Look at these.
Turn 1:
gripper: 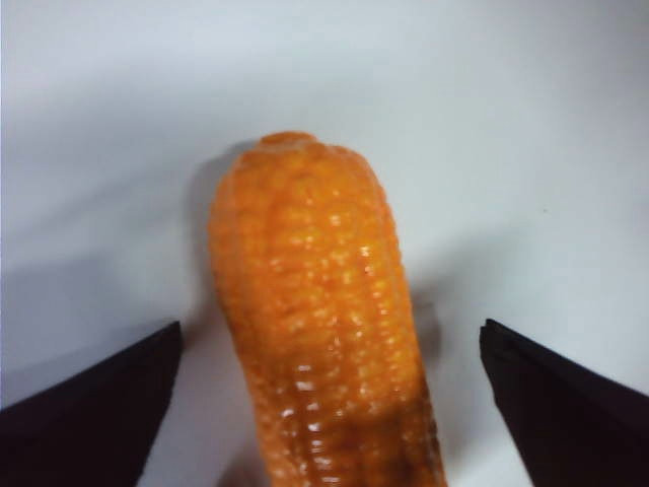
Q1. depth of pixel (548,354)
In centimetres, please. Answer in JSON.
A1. {"answer_cm": 11.0}

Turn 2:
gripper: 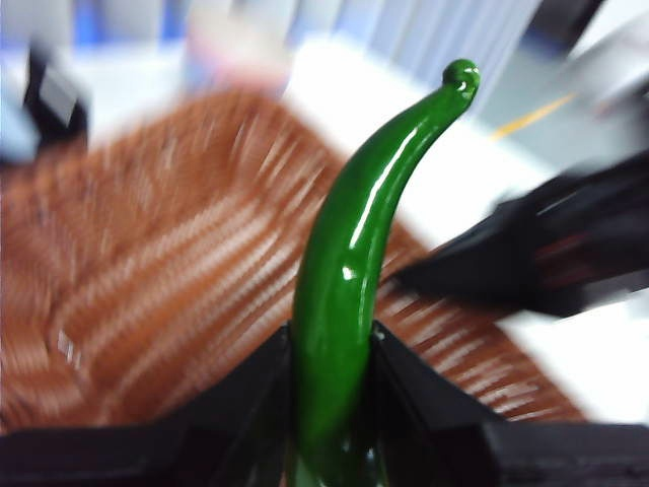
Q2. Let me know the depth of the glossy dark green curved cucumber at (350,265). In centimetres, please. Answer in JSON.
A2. {"answer_cm": 10.8}

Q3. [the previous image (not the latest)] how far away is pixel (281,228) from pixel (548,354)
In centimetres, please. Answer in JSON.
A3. {"answer_cm": 7.0}

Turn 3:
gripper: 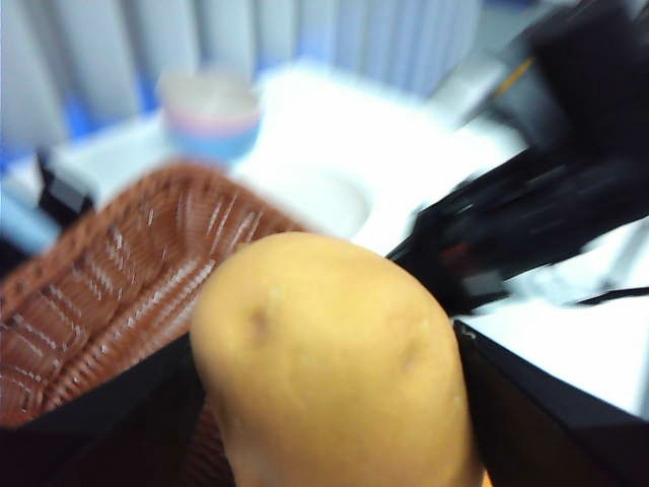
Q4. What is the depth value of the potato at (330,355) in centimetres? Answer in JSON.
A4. {"answer_cm": 8.4}

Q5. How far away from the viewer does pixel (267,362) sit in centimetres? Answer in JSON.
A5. {"answer_cm": 8.6}

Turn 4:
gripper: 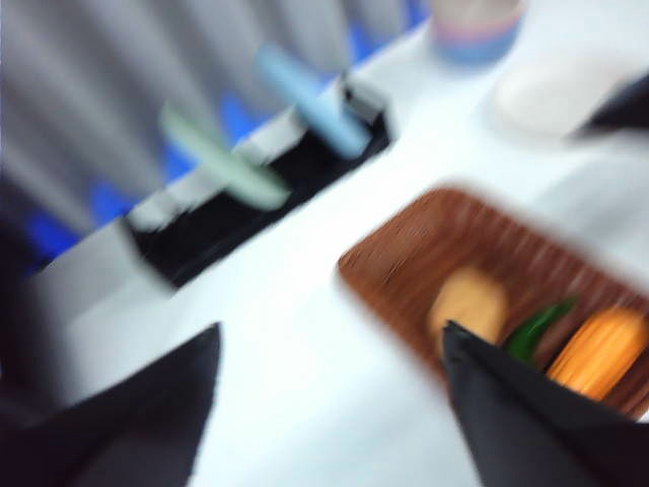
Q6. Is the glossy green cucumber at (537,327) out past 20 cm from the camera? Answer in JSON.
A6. {"answer": true}

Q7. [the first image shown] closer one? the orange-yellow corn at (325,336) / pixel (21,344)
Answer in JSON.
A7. {"answer": "orange-yellow corn at (325,336)"}

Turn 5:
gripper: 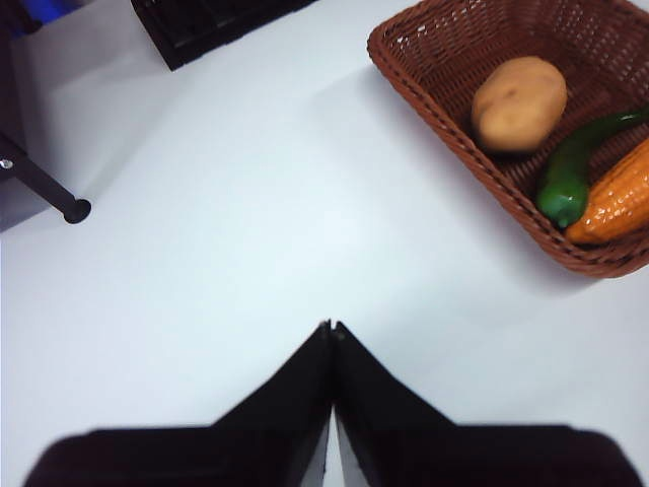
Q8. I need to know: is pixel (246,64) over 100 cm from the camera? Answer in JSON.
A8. {"answer": false}

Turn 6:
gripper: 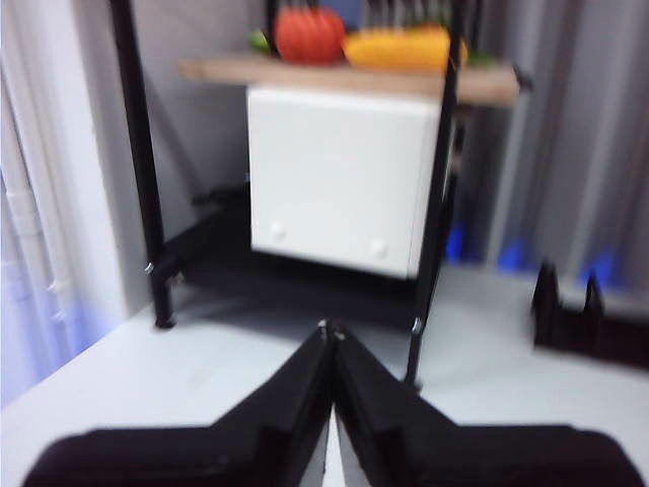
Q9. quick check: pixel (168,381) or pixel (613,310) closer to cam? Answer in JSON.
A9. {"answer": "pixel (168,381)"}

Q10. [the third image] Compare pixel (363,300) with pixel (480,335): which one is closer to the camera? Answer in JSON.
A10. {"answer": "pixel (363,300)"}

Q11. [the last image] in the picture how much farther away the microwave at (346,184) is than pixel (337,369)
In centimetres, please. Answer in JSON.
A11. {"answer_cm": 38.3}

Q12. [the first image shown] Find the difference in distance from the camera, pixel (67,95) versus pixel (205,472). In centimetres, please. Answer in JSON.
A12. {"answer_cm": 5.2}

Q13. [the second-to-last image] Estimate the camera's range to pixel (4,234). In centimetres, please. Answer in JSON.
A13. {"answer_cm": 48.7}

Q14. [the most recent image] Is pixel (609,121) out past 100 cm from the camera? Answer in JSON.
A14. {"answer": false}

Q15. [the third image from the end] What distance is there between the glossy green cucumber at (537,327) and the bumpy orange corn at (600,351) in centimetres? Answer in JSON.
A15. {"answer_cm": 6.1}

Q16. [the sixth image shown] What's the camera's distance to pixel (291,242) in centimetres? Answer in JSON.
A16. {"answer_cm": 53.6}

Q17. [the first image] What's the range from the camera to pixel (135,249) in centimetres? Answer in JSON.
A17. {"answer_cm": 15.0}

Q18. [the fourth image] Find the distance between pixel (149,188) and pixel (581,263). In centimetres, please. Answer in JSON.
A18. {"answer_cm": 64.6}

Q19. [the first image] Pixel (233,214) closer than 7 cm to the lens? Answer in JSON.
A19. {"answer": false}

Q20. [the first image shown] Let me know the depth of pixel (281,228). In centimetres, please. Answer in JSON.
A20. {"answer_cm": 10.5}

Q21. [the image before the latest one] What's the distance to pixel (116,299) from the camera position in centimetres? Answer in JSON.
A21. {"answer_cm": 42.3}

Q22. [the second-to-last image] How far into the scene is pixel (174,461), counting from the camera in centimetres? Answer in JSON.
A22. {"answer_cm": 5.2}

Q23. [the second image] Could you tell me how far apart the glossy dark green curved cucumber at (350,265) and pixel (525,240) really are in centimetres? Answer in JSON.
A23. {"answer_cm": 12.5}

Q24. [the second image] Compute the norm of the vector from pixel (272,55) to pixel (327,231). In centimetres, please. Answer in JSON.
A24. {"answer_cm": 52.0}

